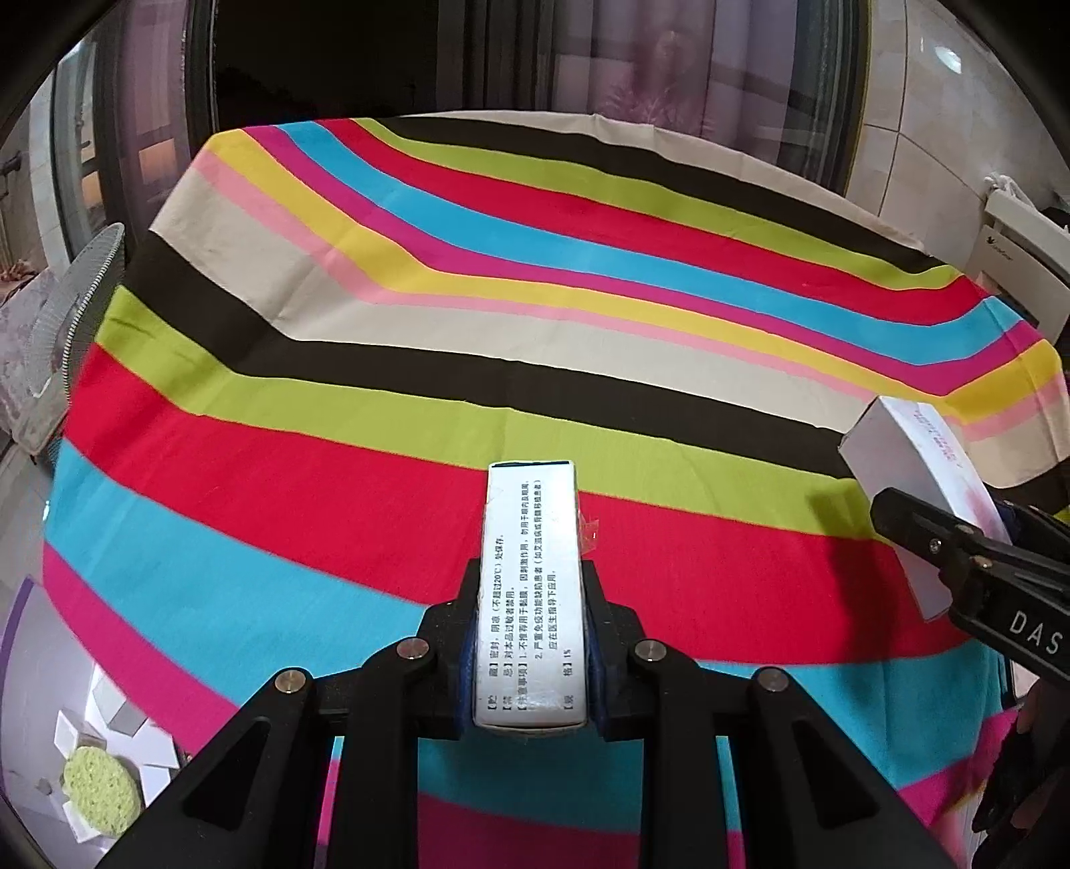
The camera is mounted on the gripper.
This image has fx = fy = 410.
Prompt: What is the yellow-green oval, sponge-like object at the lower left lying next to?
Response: It is lying next to several small white boxes.

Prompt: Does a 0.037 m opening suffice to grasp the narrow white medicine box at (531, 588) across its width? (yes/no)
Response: Yes.

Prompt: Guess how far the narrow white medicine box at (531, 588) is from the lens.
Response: Approx. 0.095 m.

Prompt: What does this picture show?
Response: Two black grippers each hold a white box over a table covered with a colorful striped cloth, with a container of more white boxes at the lower left.

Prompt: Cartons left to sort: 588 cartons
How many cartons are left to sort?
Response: There are 588 cartons left to sort.

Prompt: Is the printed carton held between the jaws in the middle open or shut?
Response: The carton is shut.

